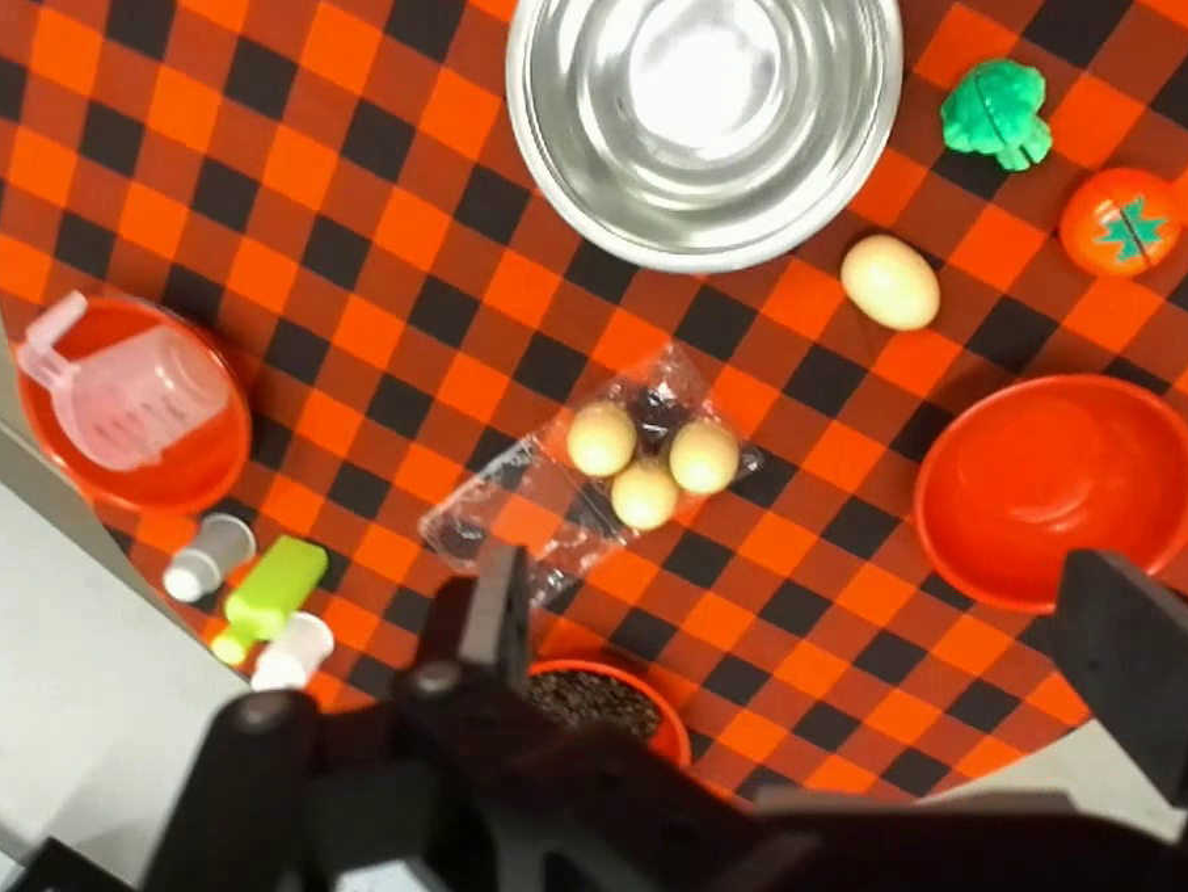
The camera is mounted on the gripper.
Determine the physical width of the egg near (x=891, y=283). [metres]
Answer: About 0.063 m across.
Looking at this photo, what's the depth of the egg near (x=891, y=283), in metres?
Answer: The egg near (x=891, y=283) sits about 0.551 m away.
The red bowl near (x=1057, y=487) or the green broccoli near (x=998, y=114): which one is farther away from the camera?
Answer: It would be the red bowl.
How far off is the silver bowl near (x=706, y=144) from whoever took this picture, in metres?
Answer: Looks like 0.552 m.
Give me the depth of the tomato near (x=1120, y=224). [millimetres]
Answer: I'd say 521 mm.
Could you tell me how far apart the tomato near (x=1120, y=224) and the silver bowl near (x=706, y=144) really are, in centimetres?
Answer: About 23.0 cm.
